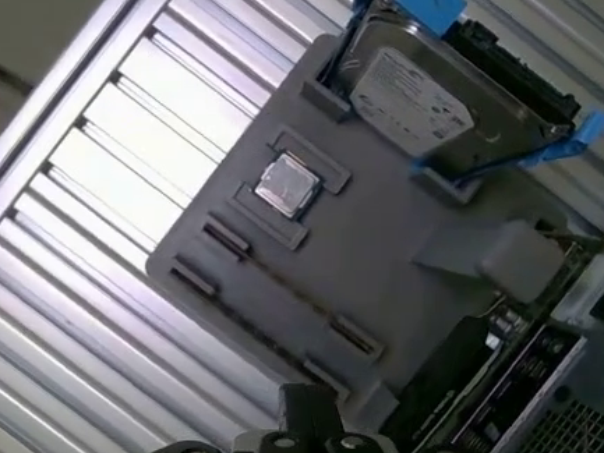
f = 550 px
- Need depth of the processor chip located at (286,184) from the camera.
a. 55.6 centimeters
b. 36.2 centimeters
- b
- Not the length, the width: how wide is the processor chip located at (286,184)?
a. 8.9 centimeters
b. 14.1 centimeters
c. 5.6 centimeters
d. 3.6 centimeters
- d
